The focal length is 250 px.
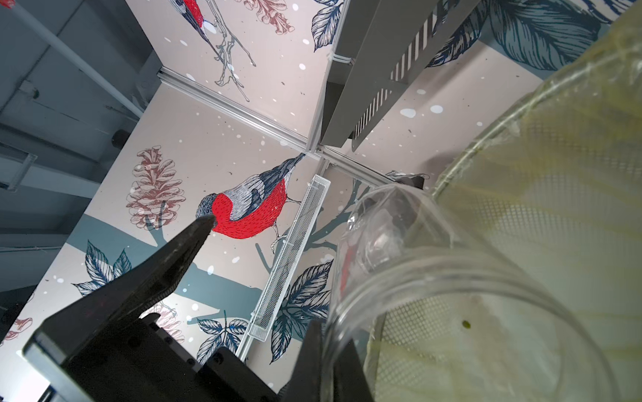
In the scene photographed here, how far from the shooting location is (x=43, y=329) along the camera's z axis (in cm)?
11.4

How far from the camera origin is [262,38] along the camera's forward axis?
1.682 ft

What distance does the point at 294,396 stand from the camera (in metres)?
0.064

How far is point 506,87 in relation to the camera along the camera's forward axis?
37.5 cm

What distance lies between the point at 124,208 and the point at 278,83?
0.584 metres

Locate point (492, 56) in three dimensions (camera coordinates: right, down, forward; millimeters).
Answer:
(247, -194, 345)

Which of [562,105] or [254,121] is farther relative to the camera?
[254,121]

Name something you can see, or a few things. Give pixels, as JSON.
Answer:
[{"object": "wide jar", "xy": [435, 278]}]

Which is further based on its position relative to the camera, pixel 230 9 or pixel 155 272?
pixel 230 9

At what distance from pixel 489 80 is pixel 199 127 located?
2.631 ft

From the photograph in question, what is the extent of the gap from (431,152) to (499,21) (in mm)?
336

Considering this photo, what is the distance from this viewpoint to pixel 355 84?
0.818 ft

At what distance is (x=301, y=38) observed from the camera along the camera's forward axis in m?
0.469

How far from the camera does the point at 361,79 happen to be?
0.786 ft

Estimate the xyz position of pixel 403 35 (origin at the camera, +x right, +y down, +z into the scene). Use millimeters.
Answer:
(63, -118, 184)

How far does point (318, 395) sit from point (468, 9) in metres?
0.213

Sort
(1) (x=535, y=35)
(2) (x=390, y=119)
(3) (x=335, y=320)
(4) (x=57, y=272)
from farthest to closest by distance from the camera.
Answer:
(4) (x=57, y=272)
(2) (x=390, y=119)
(1) (x=535, y=35)
(3) (x=335, y=320)

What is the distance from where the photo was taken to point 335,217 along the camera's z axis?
2.815 feet
